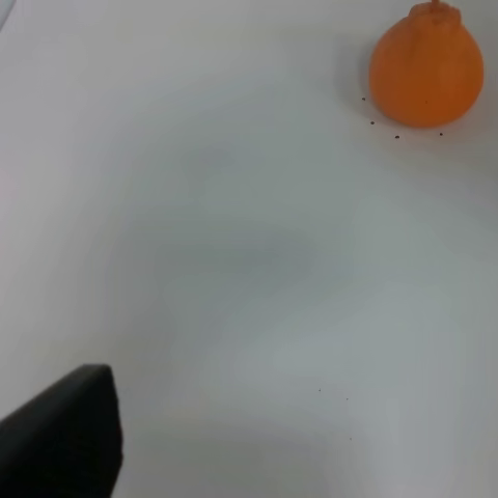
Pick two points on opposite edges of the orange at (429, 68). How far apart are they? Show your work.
Actual size ≈ 8.1 cm
Edges: (383, 115), (467, 31)
Apparent size = √((467 − 383)² + (115 − 31)²) = 119 px
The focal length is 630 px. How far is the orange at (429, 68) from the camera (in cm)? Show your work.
Depth = focal length × actual size ÷ apparent size = 630 × 8.1 ÷ 119 = 42.9 cm
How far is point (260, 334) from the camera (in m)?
0.366
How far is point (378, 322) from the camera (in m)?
0.368
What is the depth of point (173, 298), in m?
0.385
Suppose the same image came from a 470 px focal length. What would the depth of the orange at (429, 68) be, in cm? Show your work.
Depth = focal length × actual size ÷ apparent size = 470 × 8.1 ÷ 119 = 32.0 cm
